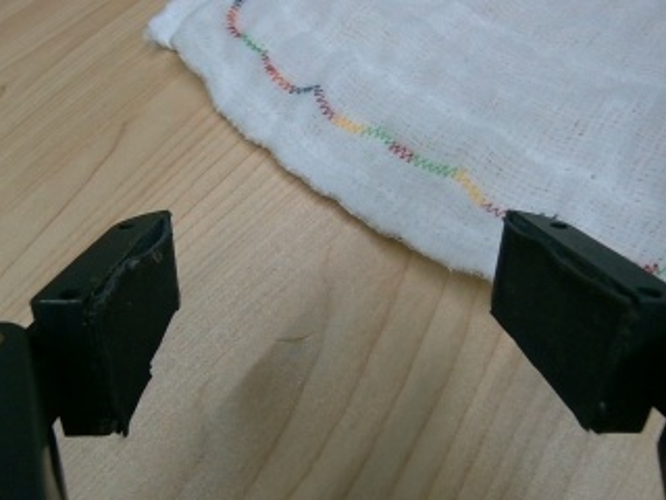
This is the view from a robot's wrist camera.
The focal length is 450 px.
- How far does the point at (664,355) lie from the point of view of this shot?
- It's 0.070 m away.
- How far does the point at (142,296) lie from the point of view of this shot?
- It's 0.080 m away.
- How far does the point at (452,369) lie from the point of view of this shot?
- It's 0.122 m away.
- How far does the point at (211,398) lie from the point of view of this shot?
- It's 0.120 m away.
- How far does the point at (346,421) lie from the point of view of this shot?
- It's 0.117 m away.
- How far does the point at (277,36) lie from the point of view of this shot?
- It's 0.187 m away.
